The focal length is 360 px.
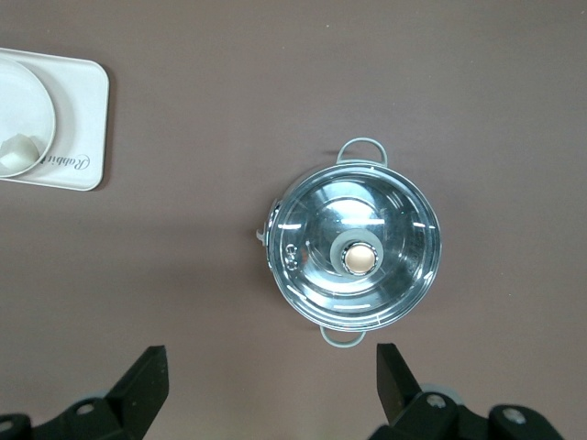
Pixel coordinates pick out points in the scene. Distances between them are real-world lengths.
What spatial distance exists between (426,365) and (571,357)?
26.8 centimetres

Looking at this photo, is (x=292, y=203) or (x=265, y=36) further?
(x=265, y=36)

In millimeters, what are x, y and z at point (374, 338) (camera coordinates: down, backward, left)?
(218, -656, -146)

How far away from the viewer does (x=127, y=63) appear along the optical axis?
602 millimetres

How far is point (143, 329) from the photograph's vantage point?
26.09 inches

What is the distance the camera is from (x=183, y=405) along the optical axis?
68.0 cm

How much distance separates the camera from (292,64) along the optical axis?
0.597m

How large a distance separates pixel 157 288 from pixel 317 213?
1.077ft

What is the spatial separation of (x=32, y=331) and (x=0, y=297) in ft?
0.281

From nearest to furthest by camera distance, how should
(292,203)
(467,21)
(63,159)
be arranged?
(292,203), (467,21), (63,159)

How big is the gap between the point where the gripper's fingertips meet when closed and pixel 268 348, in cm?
53.2

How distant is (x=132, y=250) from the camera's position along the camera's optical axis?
0.644 m

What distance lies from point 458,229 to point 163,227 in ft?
1.724

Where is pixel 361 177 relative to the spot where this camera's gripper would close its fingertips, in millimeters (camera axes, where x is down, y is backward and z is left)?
(-124, -355, -107)

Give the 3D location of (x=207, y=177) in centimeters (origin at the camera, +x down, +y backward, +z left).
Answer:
(-7.8, -62.4, 15.5)

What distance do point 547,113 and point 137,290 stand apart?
78.8 centimetres

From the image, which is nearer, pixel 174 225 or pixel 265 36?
pixel 265 36

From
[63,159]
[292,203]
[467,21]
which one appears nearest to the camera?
[292,203]

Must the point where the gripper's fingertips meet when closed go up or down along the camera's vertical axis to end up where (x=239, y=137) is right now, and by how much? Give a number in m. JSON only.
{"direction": "up", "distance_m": 0.204}

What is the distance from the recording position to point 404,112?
603 mm

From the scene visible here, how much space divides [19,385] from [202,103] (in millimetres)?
646

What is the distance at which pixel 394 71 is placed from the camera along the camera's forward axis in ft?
1.952

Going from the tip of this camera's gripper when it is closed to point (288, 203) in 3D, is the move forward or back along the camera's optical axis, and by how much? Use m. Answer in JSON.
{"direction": "forward", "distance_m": 0.344}

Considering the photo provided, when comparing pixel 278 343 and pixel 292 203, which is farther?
pixel 278 343

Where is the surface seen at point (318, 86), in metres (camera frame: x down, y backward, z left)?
(-0.229, -0.601, -0.039)

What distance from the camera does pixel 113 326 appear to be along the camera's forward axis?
2.175ft

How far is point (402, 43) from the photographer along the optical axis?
58.9 centimetres
